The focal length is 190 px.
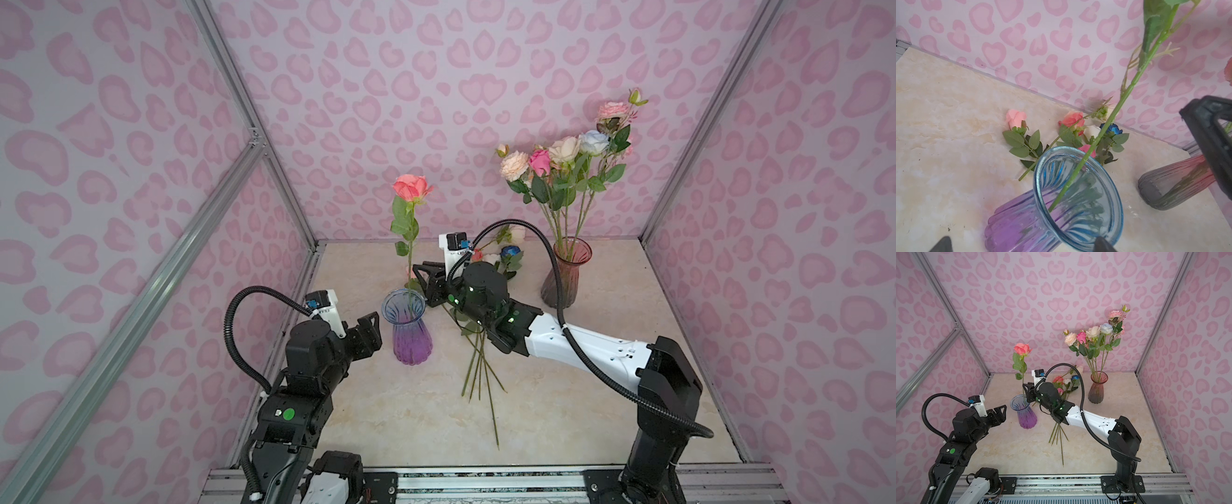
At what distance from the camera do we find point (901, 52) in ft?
1.451

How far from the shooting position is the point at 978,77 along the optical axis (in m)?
0.530

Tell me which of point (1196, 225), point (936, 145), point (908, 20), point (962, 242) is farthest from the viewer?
point (1196, 225)

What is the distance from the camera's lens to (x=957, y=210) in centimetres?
29.4

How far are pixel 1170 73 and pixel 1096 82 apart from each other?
0.223m

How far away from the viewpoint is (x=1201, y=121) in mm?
160

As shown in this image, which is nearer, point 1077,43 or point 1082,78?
point 1077,43

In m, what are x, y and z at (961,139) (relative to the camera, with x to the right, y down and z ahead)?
(-0.233, 0.027, 0.381)

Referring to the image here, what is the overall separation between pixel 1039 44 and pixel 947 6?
0.842ft

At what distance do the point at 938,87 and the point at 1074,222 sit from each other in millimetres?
444

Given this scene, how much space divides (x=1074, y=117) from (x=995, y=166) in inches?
11.06

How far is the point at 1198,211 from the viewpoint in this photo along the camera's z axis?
69.8 centimetres

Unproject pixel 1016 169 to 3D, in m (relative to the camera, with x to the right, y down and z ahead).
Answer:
(-0.111, 0.095, 0.416)

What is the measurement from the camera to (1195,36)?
617 millimetres

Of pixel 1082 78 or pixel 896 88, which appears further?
pixel 1082 78

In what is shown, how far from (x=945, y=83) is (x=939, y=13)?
17.2cm

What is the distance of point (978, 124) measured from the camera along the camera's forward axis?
1.408ft

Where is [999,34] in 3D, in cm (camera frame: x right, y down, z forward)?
(-18.4, -24.1, 51.4)

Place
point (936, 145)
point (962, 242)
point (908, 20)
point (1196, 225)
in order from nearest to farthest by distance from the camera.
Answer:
point (962, 242), point (936, 145), point (908, 20), point (1196, 225)

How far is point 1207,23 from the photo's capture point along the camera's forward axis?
1.964 ft

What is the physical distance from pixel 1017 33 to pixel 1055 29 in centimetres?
10.4

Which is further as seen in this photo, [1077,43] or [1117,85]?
[1117,85]

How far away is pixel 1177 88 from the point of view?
0.736 m
